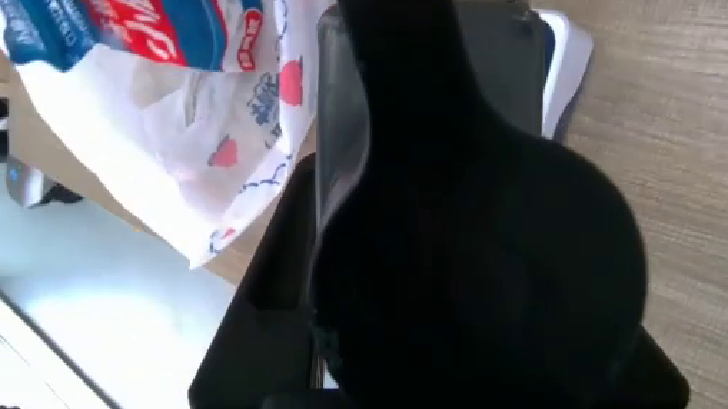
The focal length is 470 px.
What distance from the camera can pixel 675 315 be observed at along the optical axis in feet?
0.740

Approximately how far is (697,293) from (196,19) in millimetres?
329

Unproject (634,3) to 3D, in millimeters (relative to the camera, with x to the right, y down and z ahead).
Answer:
(129, -96, 221)

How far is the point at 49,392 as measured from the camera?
6.531 ft

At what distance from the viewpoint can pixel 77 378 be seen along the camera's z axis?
6.156 feet

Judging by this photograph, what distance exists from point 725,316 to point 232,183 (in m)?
0.306

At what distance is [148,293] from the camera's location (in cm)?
165.1

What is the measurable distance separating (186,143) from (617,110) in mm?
310

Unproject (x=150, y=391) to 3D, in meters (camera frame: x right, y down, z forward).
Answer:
(-0.753, 0.660, 1.670)

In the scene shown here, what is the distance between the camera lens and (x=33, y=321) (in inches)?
82.48

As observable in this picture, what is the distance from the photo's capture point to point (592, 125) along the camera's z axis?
0.773 ft

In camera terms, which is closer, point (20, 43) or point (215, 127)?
point (20, 43)

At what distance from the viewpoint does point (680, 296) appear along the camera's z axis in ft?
0.735

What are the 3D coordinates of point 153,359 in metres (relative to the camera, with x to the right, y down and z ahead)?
(-0.736, 0.543, 1.652)

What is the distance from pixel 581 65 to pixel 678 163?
0.065m

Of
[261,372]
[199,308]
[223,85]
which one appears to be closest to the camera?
[261,372]

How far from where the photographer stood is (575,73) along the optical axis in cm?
22.8

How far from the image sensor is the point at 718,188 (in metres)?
0.211

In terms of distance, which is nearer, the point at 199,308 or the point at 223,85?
the point at 223,85

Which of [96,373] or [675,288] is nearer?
[675,288]

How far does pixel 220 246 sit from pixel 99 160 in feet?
0.339

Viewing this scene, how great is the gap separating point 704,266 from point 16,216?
8.496ft

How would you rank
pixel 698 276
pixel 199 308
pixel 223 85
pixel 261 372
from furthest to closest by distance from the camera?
pixel 199 308 > pixel 223 85 > pixel 698 276 > pixel 261 372
